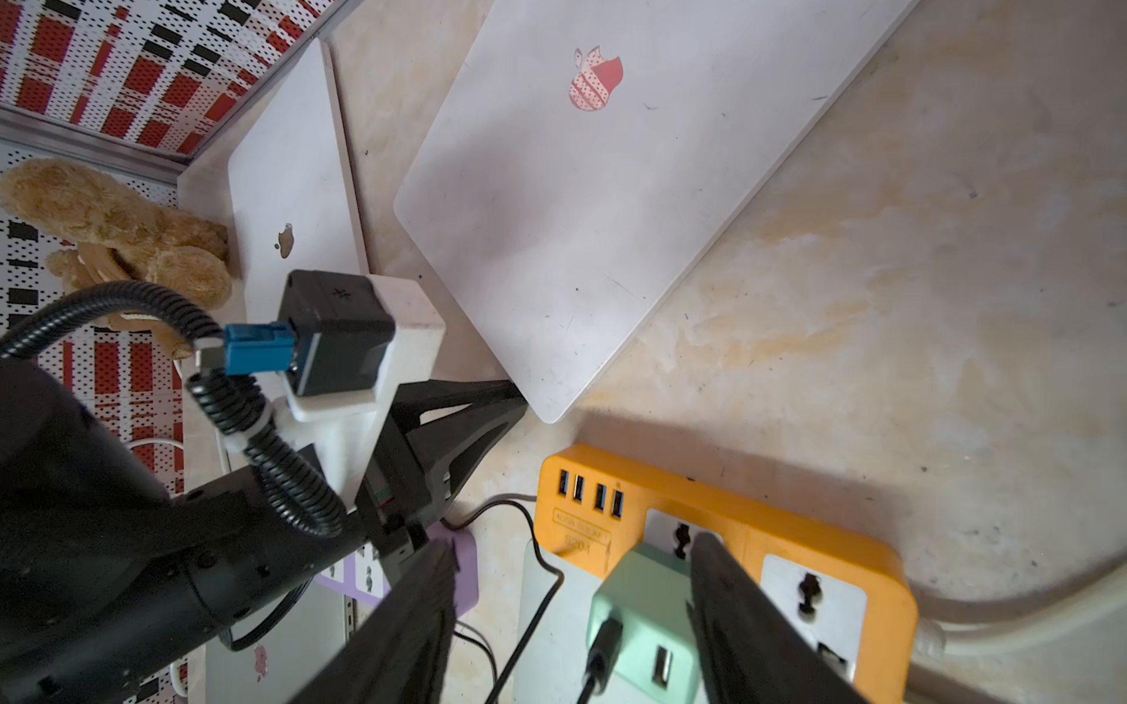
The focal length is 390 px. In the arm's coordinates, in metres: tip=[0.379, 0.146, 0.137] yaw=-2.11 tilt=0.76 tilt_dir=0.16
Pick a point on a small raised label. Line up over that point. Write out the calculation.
Small raised label: at (580, 528)
Going straight down, the gripper lands at: (695, 474)
Gap right in the picture ≈ -0.052 m
Gap up in the picture ≈ -0.026 m
Picture right, in the arm's axes = (cos(yaw), sin(yaw)) = (cos(-2.11), sin(-2.11)) = (-0.513, -0.858)
Picture up, in the arm's axes = (-sin(yaw), cos(yaw)) = (0.858, -0.513)
Move = gap right × picture right + gap up × picture up = -0.052 × (-0.513, -0.858) + (-0.026) × (0.858, -0.513) = (0.004, 0.058) m
Goal = tip + move = (0.379, 0.146) + (0.004, 0.058) = (0.383, 0.204) m
Distance to move = √(0.004² + 0.058²) = 0.058 m
Lined up before the move (within 0.02 m)? 0.058 ≥ 0.02, so no
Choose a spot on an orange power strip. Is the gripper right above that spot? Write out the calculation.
Orange power strip: at (749, 540)
Going straight down, the gripper lands at: (695, 474)
Gap right in the picture ≈ 0.028 m
Gap up in the picture ≈ -0.016 m
Picture right, in the arm's axes = (cos(yaw), sin(yaw)) = (cos(-2.11), sin(-2.11)) = (-0.513, -0.858)
Picture up, in the arm's axes = (-sin(yaw), cos(yaw)) = (0.858, -0.513)
Move = gap right × picture right + gap up × picture up = 0.028 × (-0.513, -0.858) + (-0.016) × (0.858, -0.513) = (-0.028, -0.016) m
Goal = tip + move = (0.379, 0.146) + (-0.028, -0.016) = (0.351, 0.130) m
Distance to move = √((-0.028)² + (-0.016)²) = 0.032 m
Lined up (within 0.02 m)? 0.032 ≥ 0.02, so no
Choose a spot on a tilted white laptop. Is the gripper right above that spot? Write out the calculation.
Tilted white laptop: at (610, 200)
Going straight down, the gripper lands at: (695, 474)
Gap right in the picture ≈ -0.038 m
Gap up in the picture ≈ 0.135 m
Picture right, in the arm's axes = (cos(yaw), sin(yaw)) = (cos(-2.11), sin(-2.11)) = (-0.513, -0.858)
Picture up, in the arm's axes = (-sin(yaw), cos(yaw)) = (0.858, -0.513)
Move = gap right × picture right + gap up × picture up = -0.038 × (-0.513, -0.858) + 0.135 × (0.858, -0.513) = (0.135, -0.037) m
Goal = tip + move = (0.379, 0.146) + (0.135, -0.037) = (0.514, 0.109) m
Distance to move = √(0.135² + (-0.037)²) = 0.140 m
Lined up (within 0.02 m)? 0.140 ≥ 0.02, so no
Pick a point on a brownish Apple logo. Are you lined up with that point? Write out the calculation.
Brownish Apple logo: at (284, 241)
Going straight down, the gripper lands at: (695, 474)
Gap right in the picture ≈ -0.397 m
Gap up in the picture ≈ 0.174 m
Picture right, in the arm's axes = (cos(yaw), sin(yaw)) = (cos(-2.11), sin(-2.11)) = (-0.513, -0.858)
Picture up, in the arm's axes = (-sin(yaw), cos(yaw)) = (0.858, -0.513)
Move = gap right × picture right + gap up × picture up = -0.397 × (-0.513, -0.858) + 0.174 × (0.858, -0.513) = (0.353, 0.251) m
Goal = tip + move = (0.379, 0.146) + (0.353, 0.251) = (0.732, 0.397) m
Distance to move = √(0.353² + 0.251²) = 0.433 m
Lined up (within 0.02 m)? 0.433 ≥ 0.02, so no
